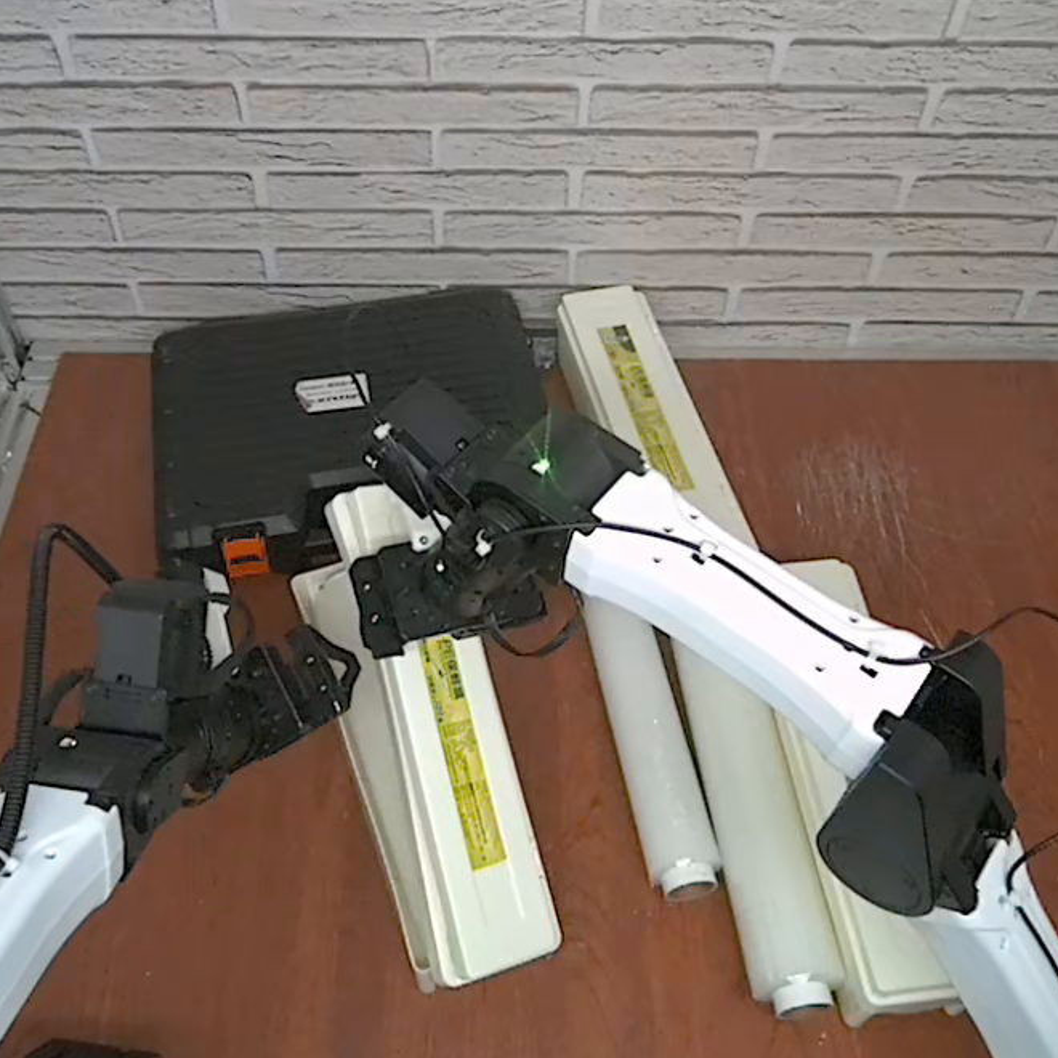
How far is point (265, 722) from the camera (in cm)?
76.2
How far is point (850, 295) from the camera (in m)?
1.22
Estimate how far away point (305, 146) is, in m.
1.09
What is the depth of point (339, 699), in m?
0.76
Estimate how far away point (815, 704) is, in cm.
54.8
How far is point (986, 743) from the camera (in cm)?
56.4
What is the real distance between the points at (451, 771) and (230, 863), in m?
0.23
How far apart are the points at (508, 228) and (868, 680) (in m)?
0.72
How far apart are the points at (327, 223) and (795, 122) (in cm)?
45.8
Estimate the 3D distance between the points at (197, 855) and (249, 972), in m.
0.10
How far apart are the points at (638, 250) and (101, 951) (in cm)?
79.4
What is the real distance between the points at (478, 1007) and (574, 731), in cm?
22.9
